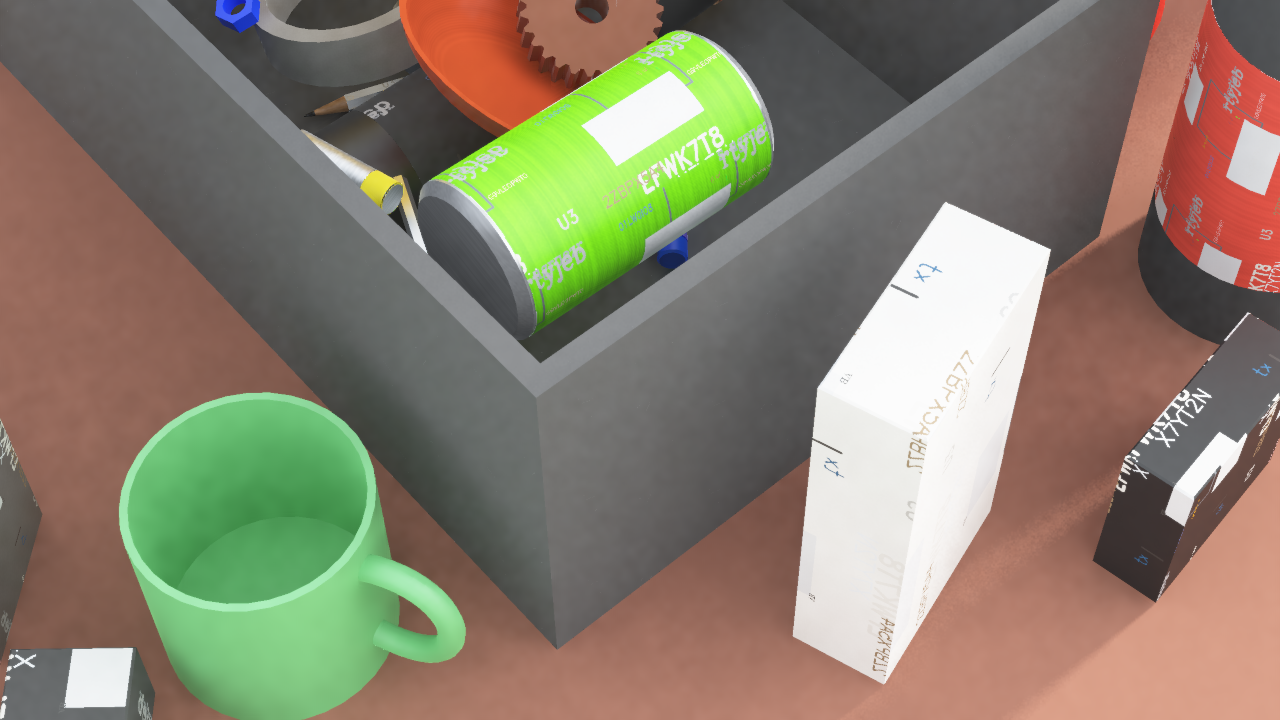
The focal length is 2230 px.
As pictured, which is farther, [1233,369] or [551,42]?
[551,42]

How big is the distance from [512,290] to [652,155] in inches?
2.80

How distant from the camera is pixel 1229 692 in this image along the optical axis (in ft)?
2.719

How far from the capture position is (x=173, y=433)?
2.623 ft

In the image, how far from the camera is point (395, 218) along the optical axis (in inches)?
35.66

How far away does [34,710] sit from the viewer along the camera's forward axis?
2.582 feet

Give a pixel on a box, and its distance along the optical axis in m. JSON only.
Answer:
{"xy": [1195, 461], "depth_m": 0.797}

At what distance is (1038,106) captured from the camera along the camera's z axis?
822 millimetres

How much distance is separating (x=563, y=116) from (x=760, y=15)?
0.825 feet

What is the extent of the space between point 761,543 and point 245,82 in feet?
0.869

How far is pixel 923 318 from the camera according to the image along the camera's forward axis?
0.721 meters

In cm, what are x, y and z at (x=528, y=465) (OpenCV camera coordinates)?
(-3.7, 3.5, 74.6)

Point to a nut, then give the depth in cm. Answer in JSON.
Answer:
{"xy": [241, 18], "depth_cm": 93.3}

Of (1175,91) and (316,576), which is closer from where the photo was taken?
(316,576)

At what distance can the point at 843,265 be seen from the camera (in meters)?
0.795

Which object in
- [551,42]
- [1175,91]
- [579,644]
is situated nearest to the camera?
[579,644]

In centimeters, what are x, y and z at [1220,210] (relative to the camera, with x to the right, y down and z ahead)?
(22.4, -5.8, 86.1)

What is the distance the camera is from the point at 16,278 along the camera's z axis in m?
0.944

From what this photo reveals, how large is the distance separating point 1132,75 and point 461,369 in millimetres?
299
